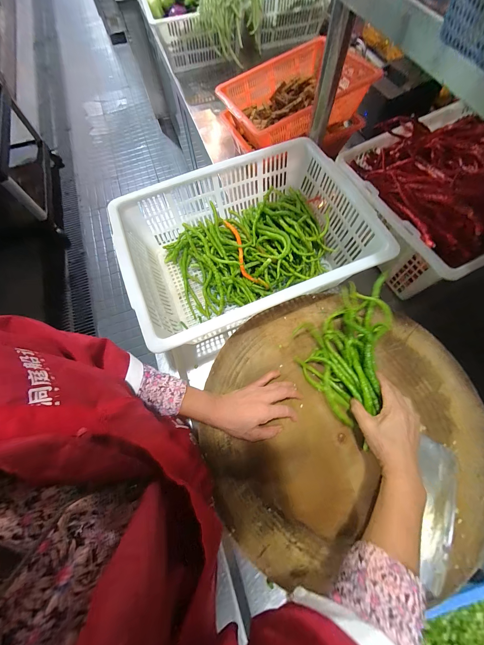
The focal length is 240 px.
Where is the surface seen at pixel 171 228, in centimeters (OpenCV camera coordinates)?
(-19.6, -26.1, 66.1)

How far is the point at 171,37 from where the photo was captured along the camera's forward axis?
0.86 meters

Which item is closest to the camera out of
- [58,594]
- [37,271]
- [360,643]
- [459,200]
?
[58,594]

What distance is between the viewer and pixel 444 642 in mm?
354

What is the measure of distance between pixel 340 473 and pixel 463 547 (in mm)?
179

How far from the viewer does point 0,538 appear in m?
0.13

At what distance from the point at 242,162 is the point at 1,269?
71.90 inches

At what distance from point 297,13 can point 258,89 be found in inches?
23.52

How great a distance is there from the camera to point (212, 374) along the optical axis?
1.487ft

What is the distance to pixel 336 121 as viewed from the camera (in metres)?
0.64

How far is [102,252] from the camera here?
1.62 meters

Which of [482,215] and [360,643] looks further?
[482,215]

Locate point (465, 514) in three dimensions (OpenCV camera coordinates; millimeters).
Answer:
(327, 280, 375)

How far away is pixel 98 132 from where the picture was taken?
2.09 m

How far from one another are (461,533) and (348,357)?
282 mm

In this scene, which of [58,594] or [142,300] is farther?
[142,300]

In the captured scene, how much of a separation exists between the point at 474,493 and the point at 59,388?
57.0 centimetres

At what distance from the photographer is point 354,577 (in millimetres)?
274

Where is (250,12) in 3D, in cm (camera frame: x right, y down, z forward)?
(2.9, -112.4, 83.8)

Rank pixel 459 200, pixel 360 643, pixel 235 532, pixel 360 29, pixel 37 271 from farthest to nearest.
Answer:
pixel 37 271
pixel 360 29
pixel 459 200
pixel 235 532
pixel 360 643

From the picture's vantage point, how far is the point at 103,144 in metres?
2.04

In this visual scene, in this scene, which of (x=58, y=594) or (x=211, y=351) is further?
(x=211, y=351)

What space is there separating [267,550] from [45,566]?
334 mm
